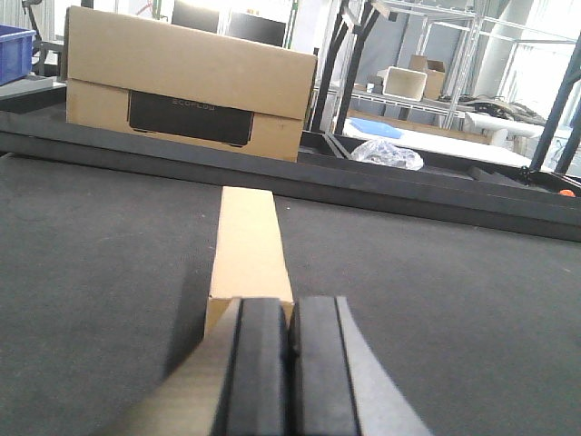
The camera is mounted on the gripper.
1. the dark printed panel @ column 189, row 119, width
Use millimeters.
73
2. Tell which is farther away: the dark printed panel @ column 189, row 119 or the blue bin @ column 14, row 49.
blue bin
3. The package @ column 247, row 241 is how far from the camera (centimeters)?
36.2
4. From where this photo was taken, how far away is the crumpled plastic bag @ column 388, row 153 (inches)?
70.3
